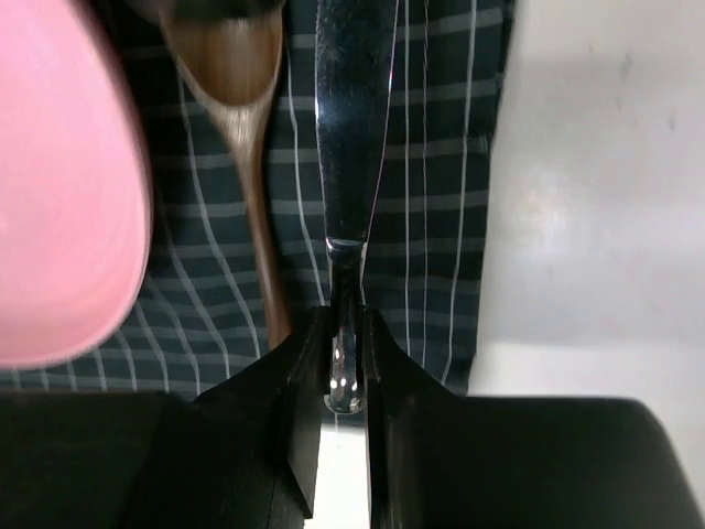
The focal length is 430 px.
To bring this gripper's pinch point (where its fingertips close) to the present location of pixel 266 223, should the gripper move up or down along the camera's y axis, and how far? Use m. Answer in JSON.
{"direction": "up", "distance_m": 0.032}

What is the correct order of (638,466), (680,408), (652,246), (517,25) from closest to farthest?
(638,466) → (517,25) → (652,246) → (680,408)

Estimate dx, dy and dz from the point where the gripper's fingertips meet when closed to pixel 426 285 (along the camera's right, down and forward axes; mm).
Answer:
(29, -10, 8)

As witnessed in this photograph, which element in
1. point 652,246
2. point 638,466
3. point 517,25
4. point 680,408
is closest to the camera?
point 638,466

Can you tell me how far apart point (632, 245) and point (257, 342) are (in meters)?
0.15

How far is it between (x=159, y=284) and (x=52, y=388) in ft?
0.37

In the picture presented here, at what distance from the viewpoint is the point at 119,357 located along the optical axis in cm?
21.1

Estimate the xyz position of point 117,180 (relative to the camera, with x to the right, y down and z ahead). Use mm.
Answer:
(-81, -27, 142)

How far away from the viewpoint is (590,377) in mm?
186

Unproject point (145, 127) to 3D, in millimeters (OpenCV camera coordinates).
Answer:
(-68, -42, 136)

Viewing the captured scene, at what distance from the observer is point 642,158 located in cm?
13.0

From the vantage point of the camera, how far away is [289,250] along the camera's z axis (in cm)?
15.4

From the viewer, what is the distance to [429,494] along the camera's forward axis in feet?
0.10

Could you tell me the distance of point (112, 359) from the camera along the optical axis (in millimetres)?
212

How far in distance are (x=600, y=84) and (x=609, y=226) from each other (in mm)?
48

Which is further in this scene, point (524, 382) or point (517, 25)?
point (524, 382)

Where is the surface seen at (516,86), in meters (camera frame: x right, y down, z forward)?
(0.044, -0.050, 0.123)

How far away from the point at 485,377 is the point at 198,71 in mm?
164

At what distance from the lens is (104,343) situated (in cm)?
20.7

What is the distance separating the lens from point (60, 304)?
17.9cm

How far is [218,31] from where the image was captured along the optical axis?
115 mm

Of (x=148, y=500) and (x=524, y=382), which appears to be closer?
(x=148, y=500)

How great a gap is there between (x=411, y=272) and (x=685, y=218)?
3.59 inches

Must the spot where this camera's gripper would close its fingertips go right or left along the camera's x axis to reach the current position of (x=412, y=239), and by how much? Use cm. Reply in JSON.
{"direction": "right", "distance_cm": 2.3}

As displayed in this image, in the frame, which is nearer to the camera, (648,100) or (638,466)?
(638,466)

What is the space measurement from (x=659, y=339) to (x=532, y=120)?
4.24 inches

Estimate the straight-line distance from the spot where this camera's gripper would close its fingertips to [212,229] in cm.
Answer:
5.6
